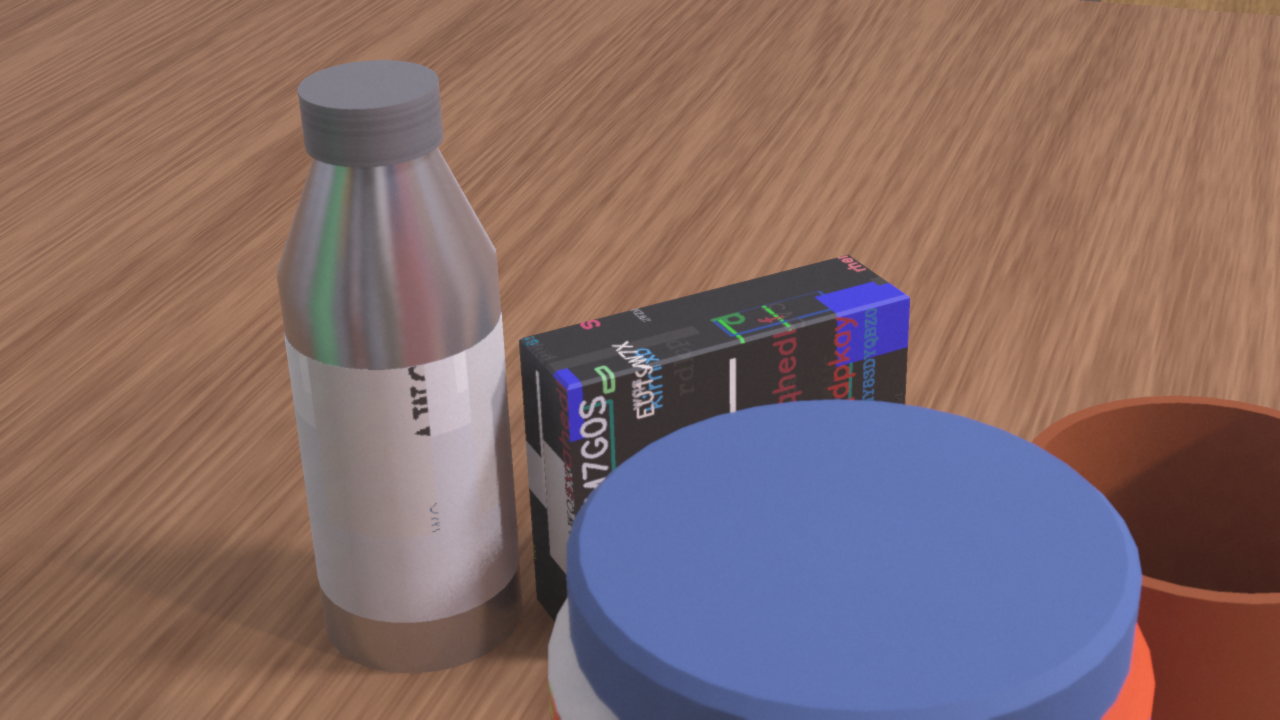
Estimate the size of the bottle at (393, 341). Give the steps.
True size ≈ 14.4 cm
Endpoints: (370, 60), (420, 672)
Apparent size = √((420 - 370)² + (672 - 60)²) = 614 px
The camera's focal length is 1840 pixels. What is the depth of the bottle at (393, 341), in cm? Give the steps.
Depth = focal length · true size / apparent size = 1840 · 14.4 / 614 = 43.2 cm
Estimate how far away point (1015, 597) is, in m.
0.25
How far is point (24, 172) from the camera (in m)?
0.72
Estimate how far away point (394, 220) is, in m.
0.39
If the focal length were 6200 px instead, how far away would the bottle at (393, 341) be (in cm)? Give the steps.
Depth = focal length · true size / apparent size = 6200 · 14.4 / 614 = 145.4 cm
